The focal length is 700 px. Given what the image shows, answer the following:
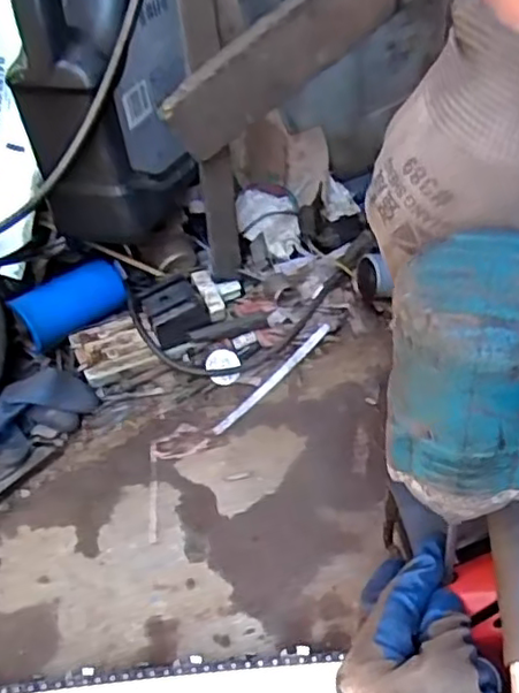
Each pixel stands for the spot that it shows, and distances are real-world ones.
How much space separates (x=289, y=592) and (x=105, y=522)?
0.520 ft

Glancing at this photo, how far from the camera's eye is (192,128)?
0.553 meters

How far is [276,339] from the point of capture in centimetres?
65.0

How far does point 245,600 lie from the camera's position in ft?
1.648

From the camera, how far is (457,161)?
241 millimetres

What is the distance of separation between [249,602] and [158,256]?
338 mm

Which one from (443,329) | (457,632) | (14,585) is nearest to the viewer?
(443,329)

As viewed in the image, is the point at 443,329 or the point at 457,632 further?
the point at 457,632

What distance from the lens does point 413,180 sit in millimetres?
254

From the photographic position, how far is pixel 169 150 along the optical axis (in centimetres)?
63.9

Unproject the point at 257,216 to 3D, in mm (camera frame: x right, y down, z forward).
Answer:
(2, -113, 676)

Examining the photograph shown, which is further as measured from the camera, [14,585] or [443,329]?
[14,585]

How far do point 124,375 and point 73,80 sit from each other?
0.228 meters

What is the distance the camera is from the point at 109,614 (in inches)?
19.95

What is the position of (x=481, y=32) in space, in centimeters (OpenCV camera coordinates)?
(7.4, -10.0, 24.0)

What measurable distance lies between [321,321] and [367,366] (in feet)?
0.201

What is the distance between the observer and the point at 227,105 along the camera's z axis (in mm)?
545

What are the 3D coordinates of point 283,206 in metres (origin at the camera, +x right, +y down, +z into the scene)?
(0.027, -0.123, 0.678)

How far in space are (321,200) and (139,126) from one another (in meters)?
0.181

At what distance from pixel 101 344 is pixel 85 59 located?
22.1cm

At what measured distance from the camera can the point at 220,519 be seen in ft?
1.809

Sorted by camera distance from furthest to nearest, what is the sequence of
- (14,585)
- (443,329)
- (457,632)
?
(14,585) > (457,632) > (443,329)
